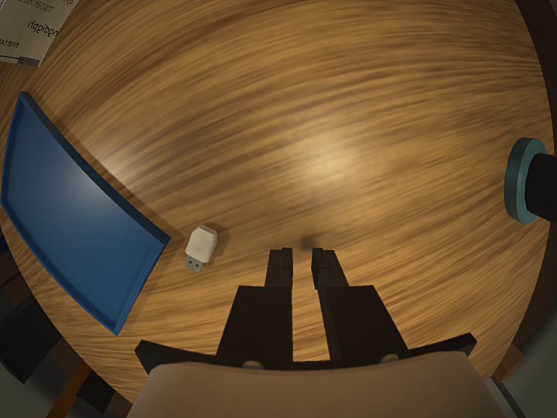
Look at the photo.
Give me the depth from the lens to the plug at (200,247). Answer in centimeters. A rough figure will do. 14 cm
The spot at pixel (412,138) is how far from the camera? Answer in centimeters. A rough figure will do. 13 cm
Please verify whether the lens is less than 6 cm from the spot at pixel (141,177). no
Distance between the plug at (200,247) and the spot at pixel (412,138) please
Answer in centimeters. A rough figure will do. 16 cm
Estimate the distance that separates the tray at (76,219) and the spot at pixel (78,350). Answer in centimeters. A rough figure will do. 26 cm
